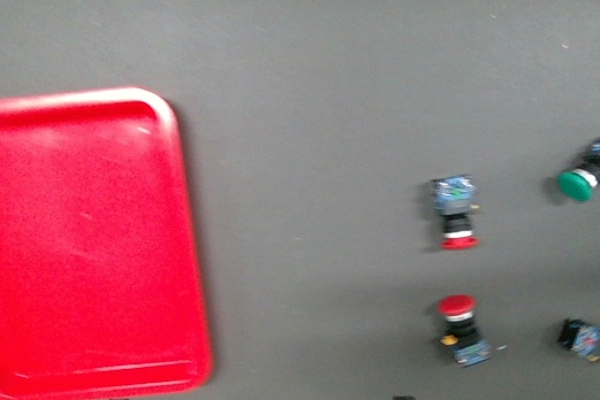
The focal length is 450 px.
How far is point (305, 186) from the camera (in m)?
0.49
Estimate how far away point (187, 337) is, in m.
0.53
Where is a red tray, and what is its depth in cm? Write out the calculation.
Pixel: (56, 191)
Edge pixels: (42, 96), (86, 399)
Span in pixels = √((86 - 42)² + (399 - 96)²) = 306 px
Real span ≈ 33.5 cm
Depth = focal length × real span / span in pixels = 450 × 33.5 / 306 = 49.3 cm
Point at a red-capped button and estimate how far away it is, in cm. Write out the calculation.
Pixel: (458, 305)
Edge pixels: (438, 307), (474, 303)
Span in pixels = √((474 - 438)² + (307 - 303)²) = 36 px
Real span ≈ 4.0 cm
Depth = focal length × real span / span in pixels = 450 × 4.0 / 36 = 50.0 cm
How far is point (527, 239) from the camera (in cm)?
51.2
